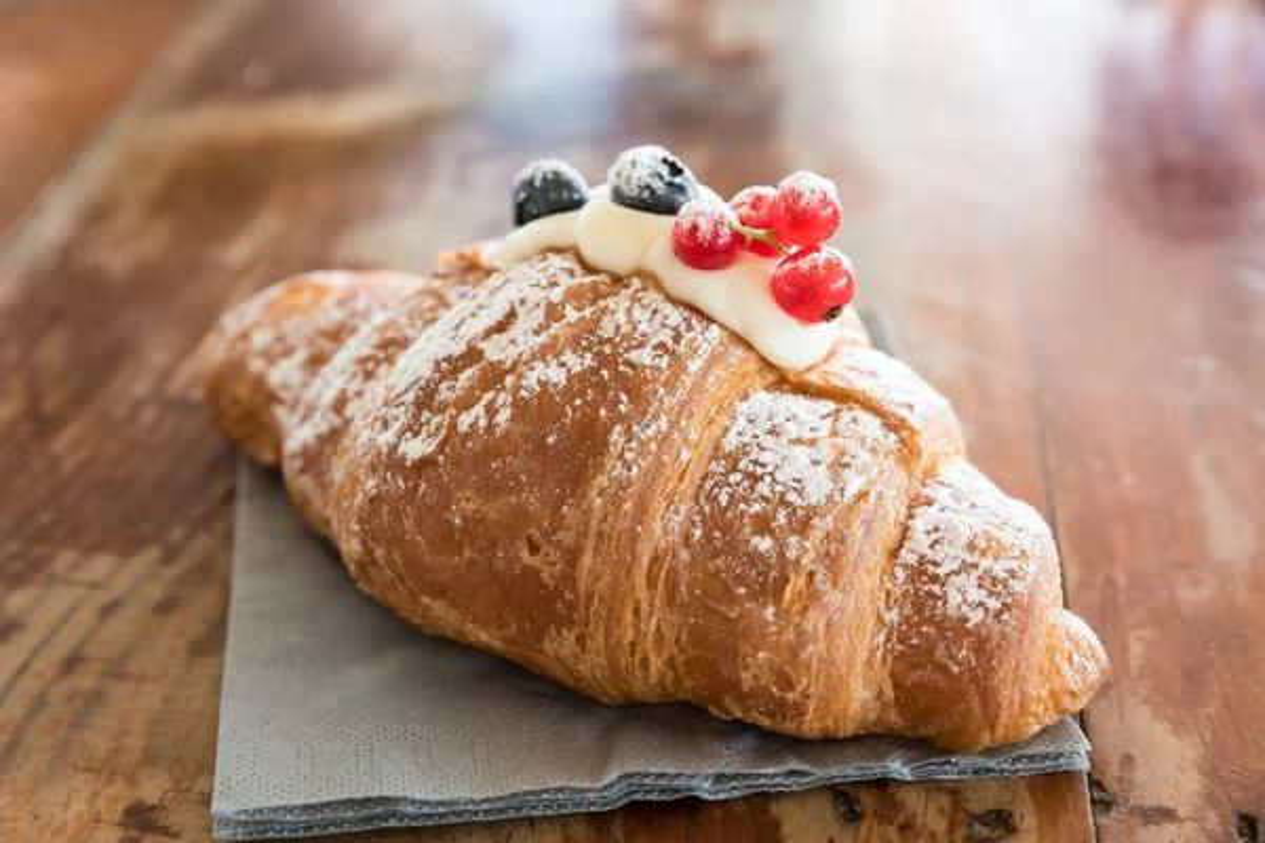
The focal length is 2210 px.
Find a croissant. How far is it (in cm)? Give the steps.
Location: (656, 498)
Edge pixels: (207, 346), (1105, 662)
Span in the image = √((1105 - 207)² + (662 - 346)²) = 952 px
Real span ≈ 14.8 cm
Depth = focal length · real span / span in the image = 2210 · 14.8 / 952 = 34.4 cm
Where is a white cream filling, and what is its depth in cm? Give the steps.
Location: (682, 283)
Edge pixels: (534, 220), (833, 342)
Span in the image = √((833 - 534)² + (342 - 220)²) = 323 px
Real span ≈ 5.2 cm
Depth = focal length · real span / span in the image = 2210 · 5.2 / 323 = 35.6 cm
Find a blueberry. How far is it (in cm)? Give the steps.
Location: (652, 180)
Edge pixels: (608, 173), (696, 188)
Span in the image = √((696 - 608)² + (188 - 173)²) = 89 px
Real span ≈ 1.5 cm
Depth = focal length · real span / span in the image = 2210 · 1.5 / 89 = 37.2 cm
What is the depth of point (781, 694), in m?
0.33
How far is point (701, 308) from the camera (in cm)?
35.2
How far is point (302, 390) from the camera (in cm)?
40.4
